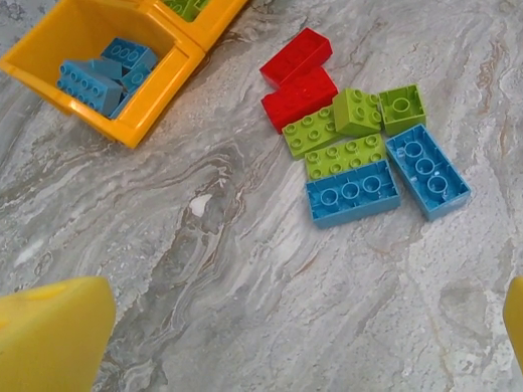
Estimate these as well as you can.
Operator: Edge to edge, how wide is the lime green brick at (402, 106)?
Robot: Close to 3.2 cm.
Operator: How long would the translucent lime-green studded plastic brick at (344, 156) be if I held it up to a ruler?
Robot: close to 6.3 cm
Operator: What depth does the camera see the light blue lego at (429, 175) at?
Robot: Depth: 27.6 cm.
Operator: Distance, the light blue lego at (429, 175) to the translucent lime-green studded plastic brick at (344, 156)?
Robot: Approximately 6.9 cm.
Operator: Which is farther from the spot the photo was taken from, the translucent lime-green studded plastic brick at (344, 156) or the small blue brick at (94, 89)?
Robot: The small blue brick sits farther back.
